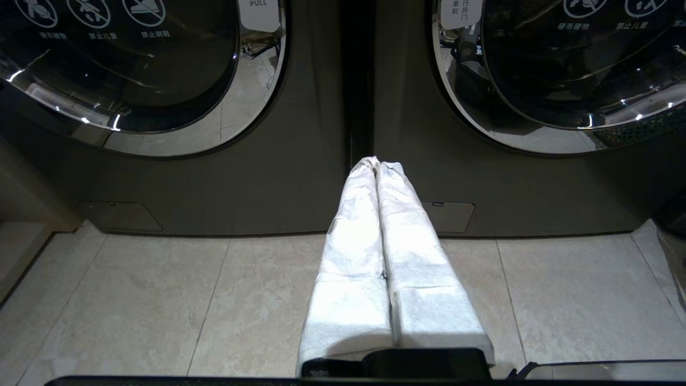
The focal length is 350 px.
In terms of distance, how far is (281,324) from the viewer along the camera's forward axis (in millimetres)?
776

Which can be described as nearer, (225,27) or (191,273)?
(225,27)

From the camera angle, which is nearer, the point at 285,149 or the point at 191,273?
the point at 285,149

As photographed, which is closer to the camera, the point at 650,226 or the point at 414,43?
the point at 414,43

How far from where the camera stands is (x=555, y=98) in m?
0.556

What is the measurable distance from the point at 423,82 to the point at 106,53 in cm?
49.3

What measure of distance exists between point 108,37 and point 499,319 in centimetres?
88.0

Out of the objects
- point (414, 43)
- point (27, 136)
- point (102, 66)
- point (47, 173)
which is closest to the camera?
point (414, 43)

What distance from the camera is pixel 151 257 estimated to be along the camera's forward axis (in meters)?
0.916

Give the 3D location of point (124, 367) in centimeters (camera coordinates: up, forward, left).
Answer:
(-37.1, 74.5, 46.5)

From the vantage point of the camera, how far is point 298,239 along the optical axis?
0.917 m

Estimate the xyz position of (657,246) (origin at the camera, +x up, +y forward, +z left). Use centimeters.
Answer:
(-12.4, 83.0, -76.8)

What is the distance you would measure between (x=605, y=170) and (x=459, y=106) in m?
0.355

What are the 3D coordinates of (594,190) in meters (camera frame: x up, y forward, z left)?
(0.012, 0.716, -0.528)

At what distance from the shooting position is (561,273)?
31.59 inches

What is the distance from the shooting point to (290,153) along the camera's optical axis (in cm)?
68.6

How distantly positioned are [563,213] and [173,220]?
927 millimetres

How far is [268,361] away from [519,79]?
27.74 inches

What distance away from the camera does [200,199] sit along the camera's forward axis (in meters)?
0.798

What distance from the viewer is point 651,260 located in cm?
80.8

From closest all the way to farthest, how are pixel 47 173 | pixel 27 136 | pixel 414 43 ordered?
pixel 414 43
pixel 27 136
pixel 47 173

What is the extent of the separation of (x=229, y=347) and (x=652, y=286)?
95.0 cm

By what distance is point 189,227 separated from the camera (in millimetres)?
894
